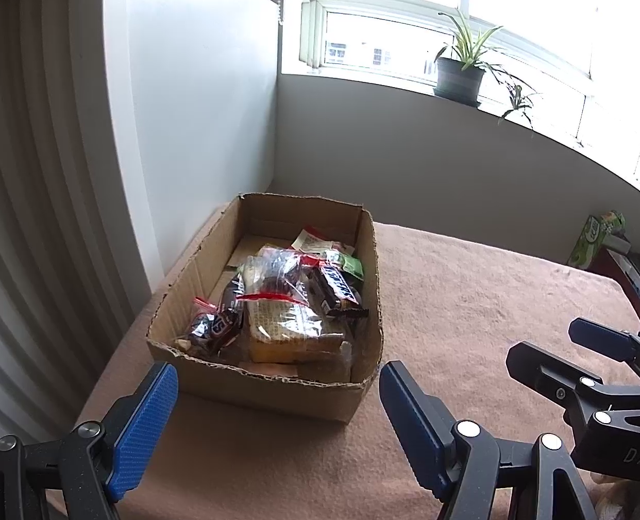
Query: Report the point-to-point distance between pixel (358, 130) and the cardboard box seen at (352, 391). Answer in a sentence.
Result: The 3D distance between pixel (358, 130) and the cardboard box seen at (352, 391) comes to 76.8 cm.
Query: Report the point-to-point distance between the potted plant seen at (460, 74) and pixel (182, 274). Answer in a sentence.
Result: The 3D distance between the potted plant seen at (460, 74) and pixel (182, 274) comes to 83.9 cm.
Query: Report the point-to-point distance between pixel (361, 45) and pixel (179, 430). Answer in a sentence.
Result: The 3D distance between pixel (361, 45) and pixel (179, 430) comes to 165.0 cm.
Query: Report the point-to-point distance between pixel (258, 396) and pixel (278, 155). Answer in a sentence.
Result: The 3D distance between pixel (258, 396) and pixel (278, 155) comes to 78.8 cm.
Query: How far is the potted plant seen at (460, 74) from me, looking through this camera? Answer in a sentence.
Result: The image puts the potted plant seen at (460, 74) at a depth of 68.9 cm.
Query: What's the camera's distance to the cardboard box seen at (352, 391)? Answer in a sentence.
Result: The estimated depth of the cardboard box seen at (352, 391) from the camera is 19.1 cm.
